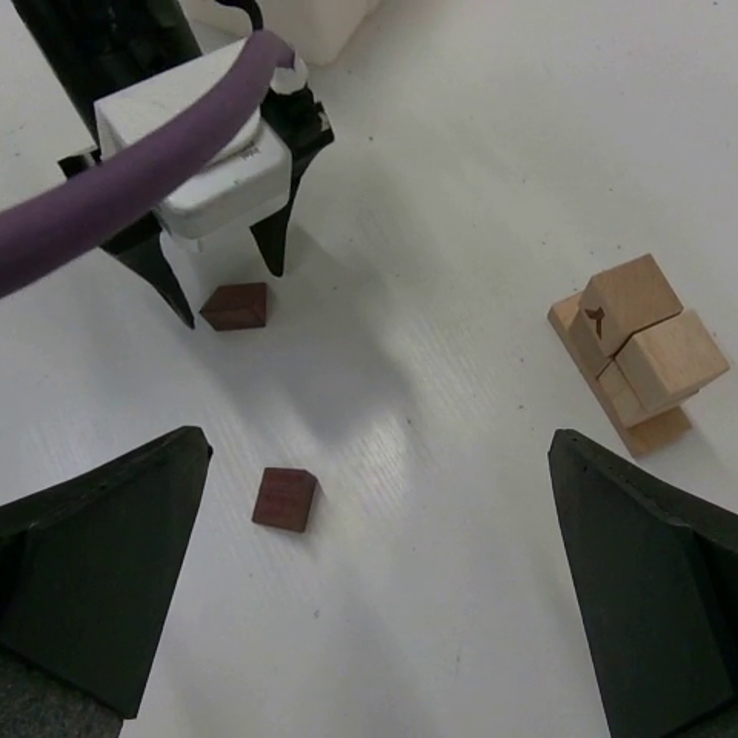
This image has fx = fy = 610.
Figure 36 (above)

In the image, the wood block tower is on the right.
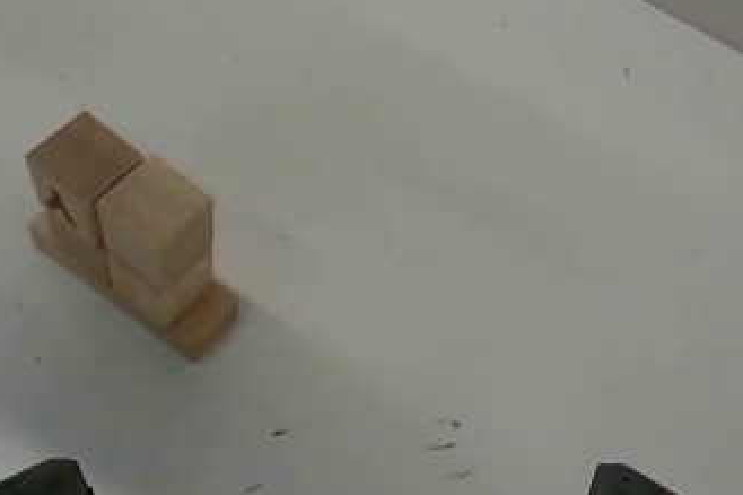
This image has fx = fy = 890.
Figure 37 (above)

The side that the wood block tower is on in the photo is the left.
